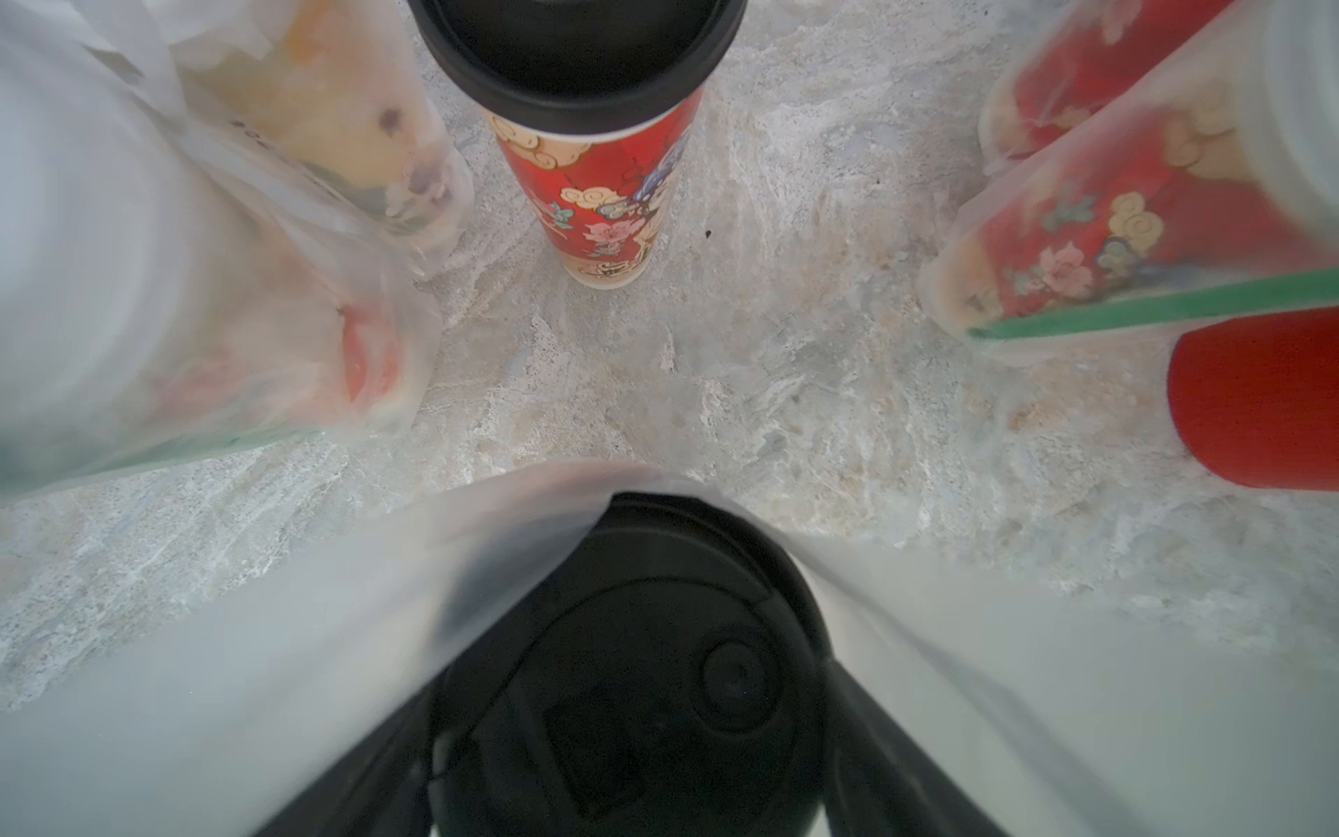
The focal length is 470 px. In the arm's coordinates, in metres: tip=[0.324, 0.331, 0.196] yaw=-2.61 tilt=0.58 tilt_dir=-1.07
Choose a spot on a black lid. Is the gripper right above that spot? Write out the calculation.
Black lid: at (569, 65)
Going straight down, the gripper lands at: (643, 686)
Error right in the image ≈ -0.018 m
Error up in the image ≈ 0.130 m
Image right, in the arm's axes = (cos(yaw), sin(yaw)) = (cos(-2.61), sin(-2.61)) = (-0.862, -0.507)
Image up, in the arm's axes = (-sin(yaw), cos(yaw)) = (0.507, -0.862)
Move = error right × image right + error up × image up = -0.018 × (-0.862, -0.507) + 0.130 × (0.507, -0.862) = (0.081, -0.103) m
New position = tip + move = (0.324, 0.331) + (0.081, -0.103) = (0.405, 0.228) m
Length of the move = √(0.081² + (-0.103)²) = 0.131 m
Lined up (within 0.02 m)? 0.131 ≥ 0.02, so no
